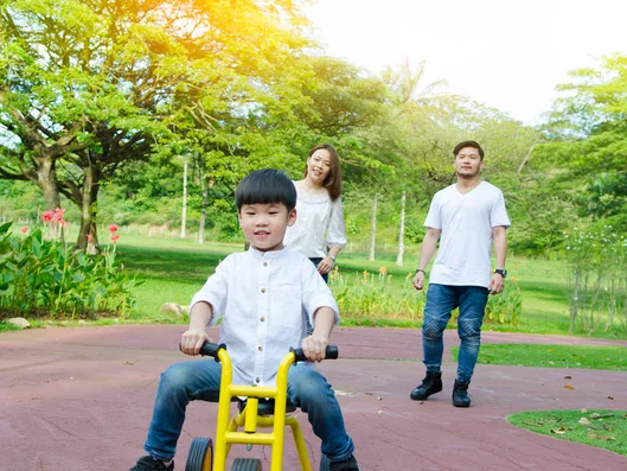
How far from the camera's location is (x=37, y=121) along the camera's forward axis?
21.1m

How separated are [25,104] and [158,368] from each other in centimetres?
1455

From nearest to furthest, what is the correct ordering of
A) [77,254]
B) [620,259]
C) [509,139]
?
[77,254], [620,259], [509,139]

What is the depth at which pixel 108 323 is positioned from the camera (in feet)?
31.0

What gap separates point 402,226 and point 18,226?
93.5ft

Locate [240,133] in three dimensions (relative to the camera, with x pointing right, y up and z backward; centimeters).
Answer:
(-195, 270, -2053)

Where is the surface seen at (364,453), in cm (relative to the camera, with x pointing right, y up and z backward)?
(24, -101, -357)

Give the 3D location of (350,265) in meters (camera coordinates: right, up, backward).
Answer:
(1.62, -1.31, -34.04)

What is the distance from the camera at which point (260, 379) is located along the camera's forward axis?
8.95ft

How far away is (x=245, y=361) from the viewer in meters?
2.75

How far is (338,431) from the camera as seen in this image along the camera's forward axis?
8.38ft

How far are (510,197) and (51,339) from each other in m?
30.1

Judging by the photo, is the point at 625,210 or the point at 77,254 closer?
the point at 77,254

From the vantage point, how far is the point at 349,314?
41.6 ft

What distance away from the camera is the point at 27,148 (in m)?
21.8

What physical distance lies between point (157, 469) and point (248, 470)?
1.13 ft

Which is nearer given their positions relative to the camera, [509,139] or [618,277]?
[618,277]

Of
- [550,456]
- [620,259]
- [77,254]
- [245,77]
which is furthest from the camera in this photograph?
[245,77]

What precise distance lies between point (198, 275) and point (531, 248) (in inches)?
862

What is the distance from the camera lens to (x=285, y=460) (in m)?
3.43

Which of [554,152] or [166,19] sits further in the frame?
[554,152]

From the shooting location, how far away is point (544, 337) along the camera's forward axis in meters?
12.2

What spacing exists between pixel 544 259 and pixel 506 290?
116ft
